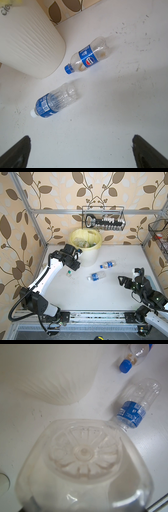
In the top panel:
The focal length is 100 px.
Report the depth value at the surface at (164, 72).
A: 173 mm
B: 359 mm
C: 249 mm
C

Could you estimate how far the surface at (135, 62) is from the camera?
A: 289 mm
B: 149 mm
A

is the surface at (143, 113) closer than 140 mm to the camera
A: Yes
B: No
B

For the log: distance between the surface at (143, 113) and the surface at (164, 12)?
A: 59 mm
B: 287 mm
C: 130 mm
D: 27 mm
B

How far into the scene is the surface at (88, 20), counting from the camera?
A: 696 mm
B: 1653 mm
C: 451 mm
D: 1072 mm
C

